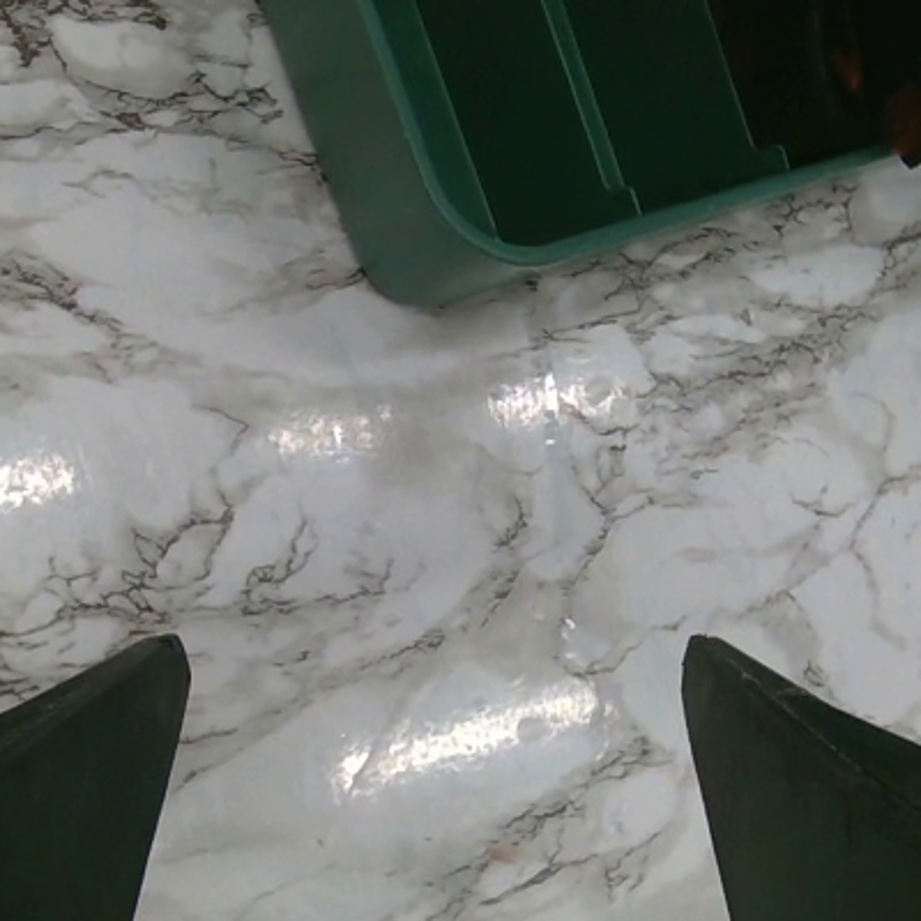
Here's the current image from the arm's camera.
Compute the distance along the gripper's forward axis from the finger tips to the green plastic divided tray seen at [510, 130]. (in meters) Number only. 0.21
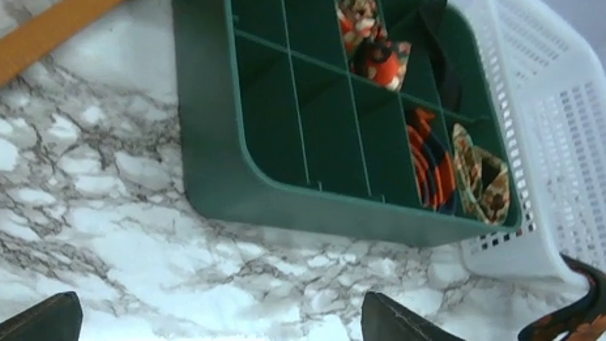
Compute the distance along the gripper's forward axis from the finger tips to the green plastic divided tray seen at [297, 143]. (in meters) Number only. 0.19
